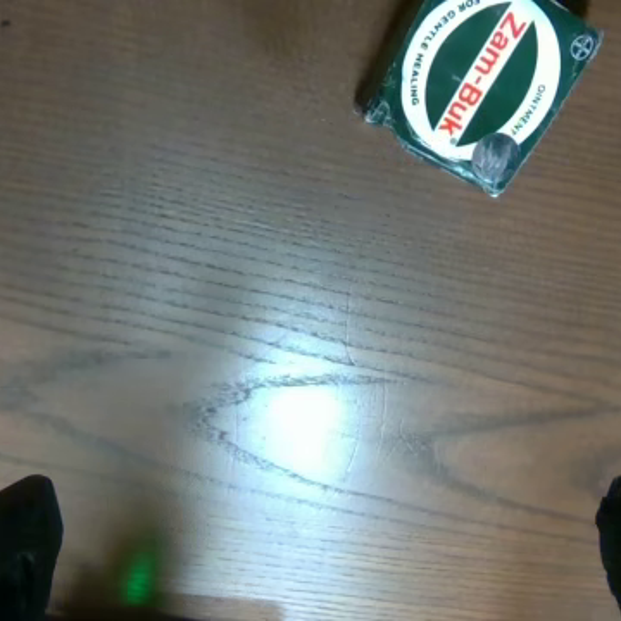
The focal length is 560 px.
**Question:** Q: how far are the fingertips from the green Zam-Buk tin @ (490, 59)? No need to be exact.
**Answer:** The fingertips are 6 in from the green Zam-Buk tin @ (490, 59).

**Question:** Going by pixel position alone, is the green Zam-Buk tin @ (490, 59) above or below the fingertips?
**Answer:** The green Zam-Buk tin @ (490, 59) appears above the fingertips in the shot.

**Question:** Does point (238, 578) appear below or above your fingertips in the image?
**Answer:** Point (238, 578) appears below the fingertips in the image.

